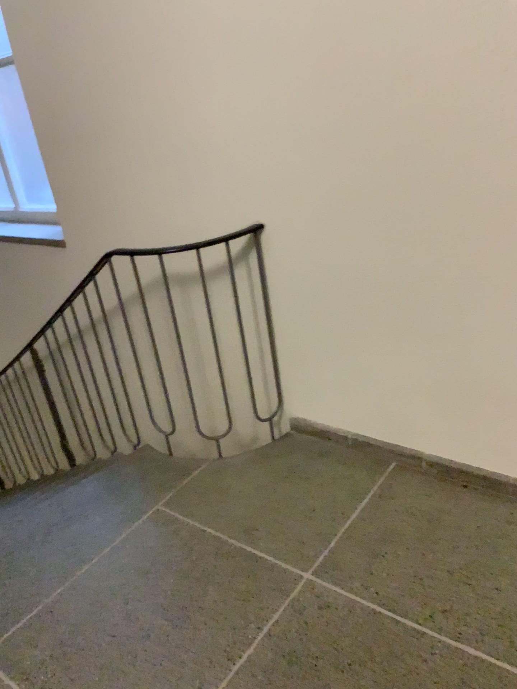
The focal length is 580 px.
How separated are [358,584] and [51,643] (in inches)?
36.1

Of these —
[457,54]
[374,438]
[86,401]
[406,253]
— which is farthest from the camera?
[86,401]

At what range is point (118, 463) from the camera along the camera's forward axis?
2551 millimetres

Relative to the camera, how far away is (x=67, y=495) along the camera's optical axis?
7.64 ft

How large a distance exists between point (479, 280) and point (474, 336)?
0.19 metres

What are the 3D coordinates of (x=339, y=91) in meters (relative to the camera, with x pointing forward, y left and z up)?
(1.78, -0.25, 0.76)

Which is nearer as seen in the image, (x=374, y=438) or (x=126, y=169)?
(x=374, y=438)

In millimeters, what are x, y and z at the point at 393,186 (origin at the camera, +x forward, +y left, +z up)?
(1801, -424, 473)

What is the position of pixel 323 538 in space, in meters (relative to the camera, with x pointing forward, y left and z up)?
(1.89, -0.22, -0.66)

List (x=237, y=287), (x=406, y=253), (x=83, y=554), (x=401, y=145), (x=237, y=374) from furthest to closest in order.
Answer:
(x=237, y=374)
(x=237, y=287)
(x=83, y=554)
(x=406, y=253)
(x=401, y=145)

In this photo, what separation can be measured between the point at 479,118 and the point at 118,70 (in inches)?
57.5

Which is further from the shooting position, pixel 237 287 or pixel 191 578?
pixel 237 287

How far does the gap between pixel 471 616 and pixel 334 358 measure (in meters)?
1.00

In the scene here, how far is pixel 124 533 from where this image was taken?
2057 millimetres

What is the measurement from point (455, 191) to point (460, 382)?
63 cm

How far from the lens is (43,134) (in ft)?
9.20

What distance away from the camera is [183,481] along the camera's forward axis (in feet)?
7.50

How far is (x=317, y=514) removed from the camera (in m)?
2.00

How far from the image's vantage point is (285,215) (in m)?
2.10

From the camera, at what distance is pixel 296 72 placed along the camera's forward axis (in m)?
1.84

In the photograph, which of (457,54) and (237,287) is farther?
(237,287)

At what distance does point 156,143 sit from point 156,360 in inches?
37.0

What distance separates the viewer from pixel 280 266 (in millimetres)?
2217
